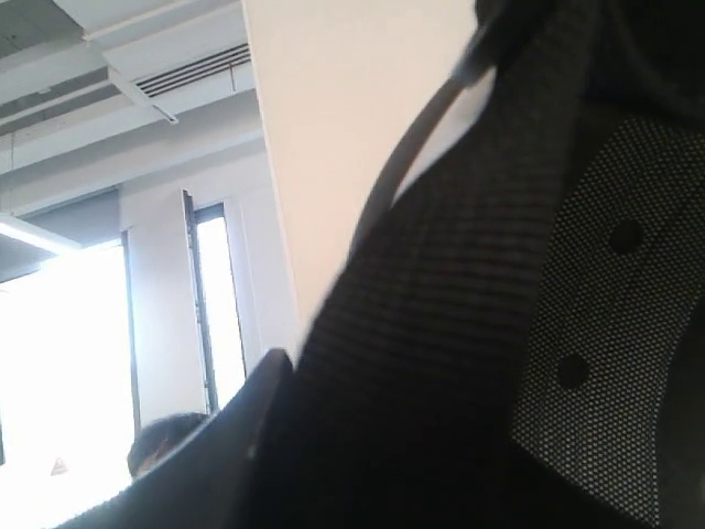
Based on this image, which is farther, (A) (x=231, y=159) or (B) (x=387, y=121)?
(A) (x=231, y=159)

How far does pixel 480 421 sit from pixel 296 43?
0.93 metres

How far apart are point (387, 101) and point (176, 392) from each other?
2.41 metres

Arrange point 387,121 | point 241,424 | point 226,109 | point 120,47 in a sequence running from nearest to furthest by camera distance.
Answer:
point 241,424 < point 387,121 < point 120,47 < point 226,109

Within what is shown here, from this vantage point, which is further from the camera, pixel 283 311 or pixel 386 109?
pixel 283 311

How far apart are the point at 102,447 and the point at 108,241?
1.16 metres

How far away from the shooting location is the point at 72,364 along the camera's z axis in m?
3.21

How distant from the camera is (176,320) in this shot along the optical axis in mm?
2884

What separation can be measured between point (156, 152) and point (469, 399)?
3.03m

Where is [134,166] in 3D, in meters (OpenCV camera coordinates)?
(-1.145, -0.396, 2.895)

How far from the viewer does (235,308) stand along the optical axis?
2852mm

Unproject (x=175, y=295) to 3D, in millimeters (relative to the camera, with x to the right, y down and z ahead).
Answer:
(-934, 289, 2905)

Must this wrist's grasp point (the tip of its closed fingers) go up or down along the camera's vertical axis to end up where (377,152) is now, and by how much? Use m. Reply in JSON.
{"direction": "up", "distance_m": 0.173}

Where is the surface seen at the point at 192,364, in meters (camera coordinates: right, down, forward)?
(-0.822, 0.634, 2.824)

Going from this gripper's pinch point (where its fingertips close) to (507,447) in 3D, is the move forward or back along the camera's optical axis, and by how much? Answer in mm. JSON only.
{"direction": "back", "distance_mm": 44}

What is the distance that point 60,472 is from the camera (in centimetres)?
313.8

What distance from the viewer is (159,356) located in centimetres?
289.0

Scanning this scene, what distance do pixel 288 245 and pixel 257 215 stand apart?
6.633 feet

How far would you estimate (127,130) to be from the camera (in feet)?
9.05

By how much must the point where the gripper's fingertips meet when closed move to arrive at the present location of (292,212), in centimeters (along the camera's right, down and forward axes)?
(-9.6, -8.1, 77.5)

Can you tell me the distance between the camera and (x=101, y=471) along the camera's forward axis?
3.07 meters

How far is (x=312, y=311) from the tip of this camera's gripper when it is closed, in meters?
0.75

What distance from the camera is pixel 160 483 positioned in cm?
6.8

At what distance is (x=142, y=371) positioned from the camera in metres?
2.91

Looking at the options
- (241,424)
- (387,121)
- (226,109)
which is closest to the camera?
(241,424)

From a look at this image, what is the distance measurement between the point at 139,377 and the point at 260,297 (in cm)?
79.4

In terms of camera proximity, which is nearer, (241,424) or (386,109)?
(241,424)
